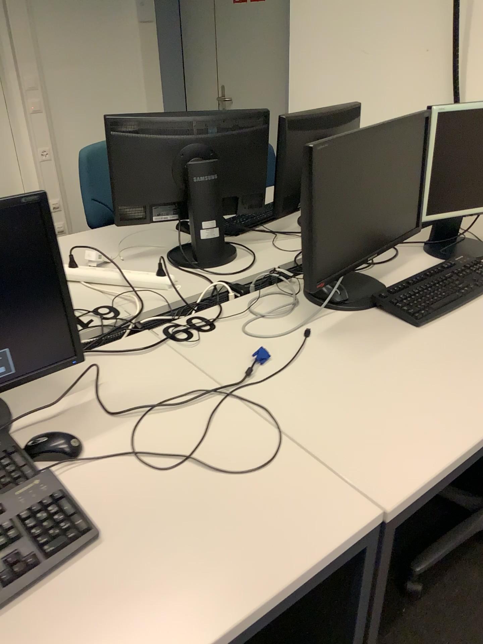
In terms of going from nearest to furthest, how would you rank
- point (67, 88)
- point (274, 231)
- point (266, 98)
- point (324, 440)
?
point (324, 440) < point (274, 231) < point (266, 98) < point (67, 88)

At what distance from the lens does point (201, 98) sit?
3896 millimetres

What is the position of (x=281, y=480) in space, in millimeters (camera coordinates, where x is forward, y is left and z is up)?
(952, -74, -295)

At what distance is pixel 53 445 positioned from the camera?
1.02m

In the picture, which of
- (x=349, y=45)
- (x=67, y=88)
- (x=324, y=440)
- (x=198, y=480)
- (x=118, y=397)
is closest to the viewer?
(x=198, y=480)

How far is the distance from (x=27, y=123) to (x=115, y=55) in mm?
826

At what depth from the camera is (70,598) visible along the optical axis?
0.76 metres

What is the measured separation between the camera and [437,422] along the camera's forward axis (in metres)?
1.08

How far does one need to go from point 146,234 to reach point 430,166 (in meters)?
1.04

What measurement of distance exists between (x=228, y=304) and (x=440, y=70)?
1.47 m

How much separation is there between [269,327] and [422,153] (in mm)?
696

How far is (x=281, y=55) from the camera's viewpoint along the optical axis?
3.05 m

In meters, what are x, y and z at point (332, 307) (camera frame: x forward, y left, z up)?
(1.52, -0.26, 0.02)

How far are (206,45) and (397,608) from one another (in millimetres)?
3545

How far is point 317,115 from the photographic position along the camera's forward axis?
2.04 meters

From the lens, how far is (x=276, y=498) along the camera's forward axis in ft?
3.01

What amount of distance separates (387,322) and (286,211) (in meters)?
0.80

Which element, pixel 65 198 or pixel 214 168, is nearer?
pixel 214 168

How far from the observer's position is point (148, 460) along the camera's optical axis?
1004 millimetres

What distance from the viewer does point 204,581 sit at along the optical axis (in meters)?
0.78

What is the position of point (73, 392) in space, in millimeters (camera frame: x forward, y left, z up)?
(1194, 374, -173)

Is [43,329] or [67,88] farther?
[67,88]
